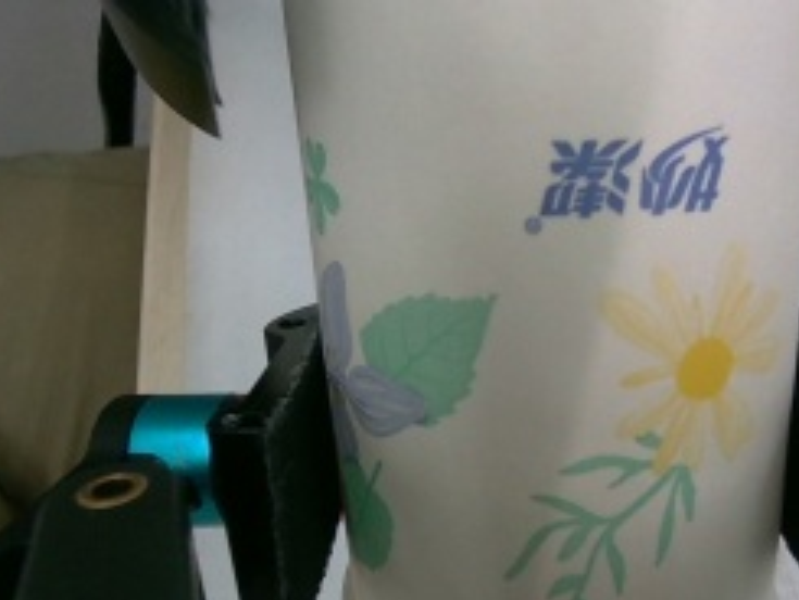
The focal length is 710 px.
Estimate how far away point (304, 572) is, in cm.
8.7
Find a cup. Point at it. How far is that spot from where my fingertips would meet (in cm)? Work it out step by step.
Where the fingertips would meet: at (544, 431), depth ≈ 11.2 cm
Cup: at (559, 145), depth ≈ 6.4 cm
Ahead = object depth - fingertip depth = 6.4 - 11.2 = -4.8 cm
Right of the fingertips ≈ -0.2 cm
Down from the fingertips ≈ -2.9 cm
Straight-line distance = √(ahead² + right² + down²) = √((-4.8)² + (-0.2)² + (-2.9)²) = 5.6 cm
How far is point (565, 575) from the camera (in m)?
0.079
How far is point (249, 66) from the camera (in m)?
0.253
